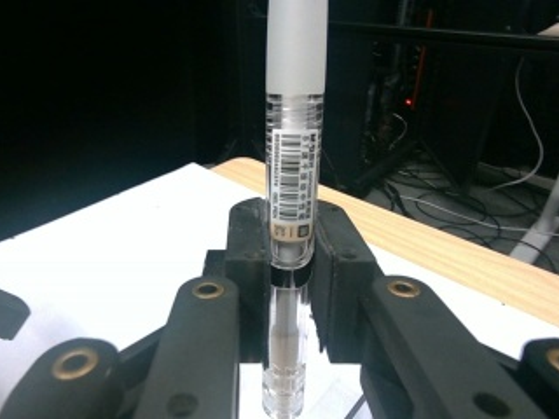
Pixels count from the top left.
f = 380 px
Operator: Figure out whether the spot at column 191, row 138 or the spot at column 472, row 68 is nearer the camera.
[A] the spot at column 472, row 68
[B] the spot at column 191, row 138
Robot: [B] the spot at column 191, row 138
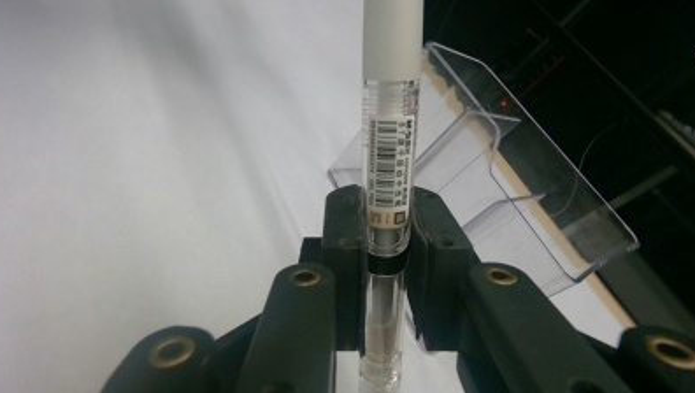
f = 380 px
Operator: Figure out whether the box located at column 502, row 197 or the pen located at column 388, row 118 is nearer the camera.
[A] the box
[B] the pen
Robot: [B] the pen
